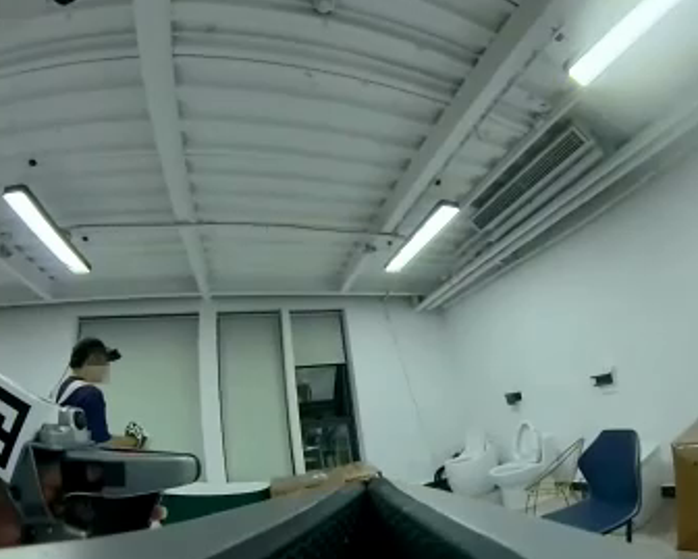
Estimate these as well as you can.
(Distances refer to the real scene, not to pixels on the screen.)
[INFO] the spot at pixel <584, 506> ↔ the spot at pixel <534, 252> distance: 95.6 in
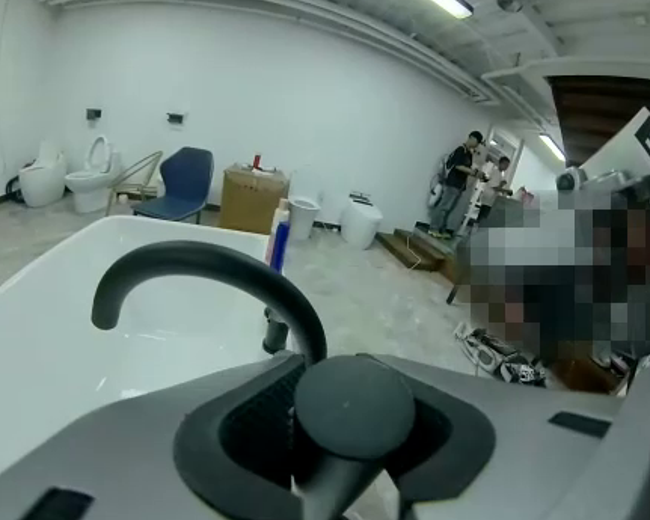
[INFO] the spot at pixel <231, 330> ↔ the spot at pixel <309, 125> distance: 97.2 in
